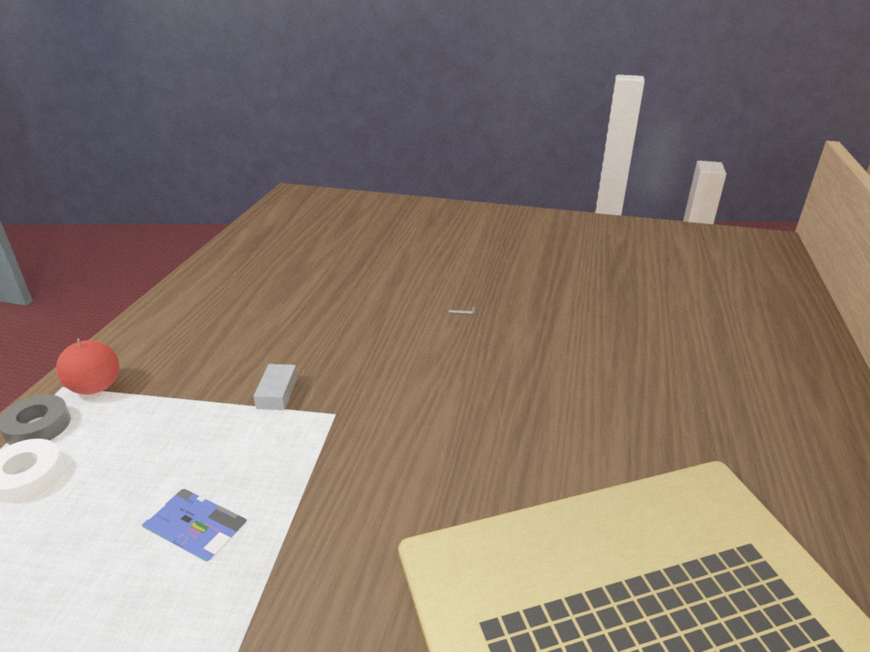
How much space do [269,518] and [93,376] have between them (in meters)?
0.296

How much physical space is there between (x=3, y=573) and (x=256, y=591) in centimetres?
22.9

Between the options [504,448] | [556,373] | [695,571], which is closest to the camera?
[695,571]

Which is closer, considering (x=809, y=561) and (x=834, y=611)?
(x=834, y=611)

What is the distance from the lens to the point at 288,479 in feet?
2.171

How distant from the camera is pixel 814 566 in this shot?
22.16 inches

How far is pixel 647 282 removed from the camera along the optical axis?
100.7 centimetres

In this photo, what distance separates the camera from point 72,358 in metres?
0.740

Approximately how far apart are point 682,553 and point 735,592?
51mm

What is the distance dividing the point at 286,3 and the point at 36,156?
1.325 metres

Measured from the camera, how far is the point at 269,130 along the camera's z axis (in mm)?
2775

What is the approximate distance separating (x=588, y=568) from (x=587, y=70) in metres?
2.499

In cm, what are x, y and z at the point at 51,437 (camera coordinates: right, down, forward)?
(-42.4, 12.3, 71.0)

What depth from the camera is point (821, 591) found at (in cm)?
54.3

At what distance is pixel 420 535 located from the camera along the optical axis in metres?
0.592

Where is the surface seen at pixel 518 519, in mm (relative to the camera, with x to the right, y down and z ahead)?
(79, 183, 606)

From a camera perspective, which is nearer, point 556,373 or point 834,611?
point 834,611

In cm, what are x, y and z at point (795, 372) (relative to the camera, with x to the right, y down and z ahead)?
(45.9, 5.9, 81.5)

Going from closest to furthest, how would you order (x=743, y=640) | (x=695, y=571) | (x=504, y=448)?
1. (x=743, y=640)
2. (x=695, y=571)
3. (x=504, y=448)

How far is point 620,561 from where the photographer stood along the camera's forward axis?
0.567 meters

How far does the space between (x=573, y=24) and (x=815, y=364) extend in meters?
2.135

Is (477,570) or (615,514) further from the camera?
(615,514)

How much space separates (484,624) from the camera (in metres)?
0.516
